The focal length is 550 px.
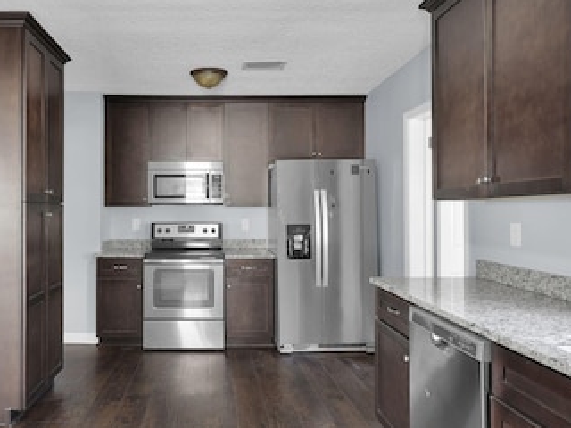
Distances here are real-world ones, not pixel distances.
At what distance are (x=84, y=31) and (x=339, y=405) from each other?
298 centimetres

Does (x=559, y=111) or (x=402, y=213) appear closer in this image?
(x=559, y=111)

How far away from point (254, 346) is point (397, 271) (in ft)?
4.91

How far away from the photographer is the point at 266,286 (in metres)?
5.22

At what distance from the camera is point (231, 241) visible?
5.77m

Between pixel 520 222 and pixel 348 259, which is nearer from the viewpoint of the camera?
pixel 520 222

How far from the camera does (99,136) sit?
204 inches

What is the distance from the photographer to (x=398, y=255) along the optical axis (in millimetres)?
4828

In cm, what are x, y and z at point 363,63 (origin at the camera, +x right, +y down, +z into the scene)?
(59, -120, 447)

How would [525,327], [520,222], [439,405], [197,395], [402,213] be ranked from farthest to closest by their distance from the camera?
[402,213], [197,395], [520,222], [439,405], [525,327]

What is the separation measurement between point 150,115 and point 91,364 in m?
2.46

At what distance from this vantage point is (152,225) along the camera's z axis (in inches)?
217

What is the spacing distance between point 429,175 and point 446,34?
71.6 inches

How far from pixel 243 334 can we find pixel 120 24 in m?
3.07

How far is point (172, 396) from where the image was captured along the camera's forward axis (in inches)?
149

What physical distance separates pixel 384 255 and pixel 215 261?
155 centimetres

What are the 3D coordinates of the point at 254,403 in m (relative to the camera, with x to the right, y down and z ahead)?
(-0.23, 1.27, 3.70)

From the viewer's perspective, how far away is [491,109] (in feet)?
8.28

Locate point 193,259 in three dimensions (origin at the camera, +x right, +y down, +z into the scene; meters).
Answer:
(-0.87, 0.42, 5.05)

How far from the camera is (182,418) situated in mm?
3397

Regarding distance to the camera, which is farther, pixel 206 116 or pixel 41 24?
pixel 206 116

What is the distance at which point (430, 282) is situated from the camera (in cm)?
306

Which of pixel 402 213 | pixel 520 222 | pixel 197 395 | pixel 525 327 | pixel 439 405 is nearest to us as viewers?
pixel 525 327
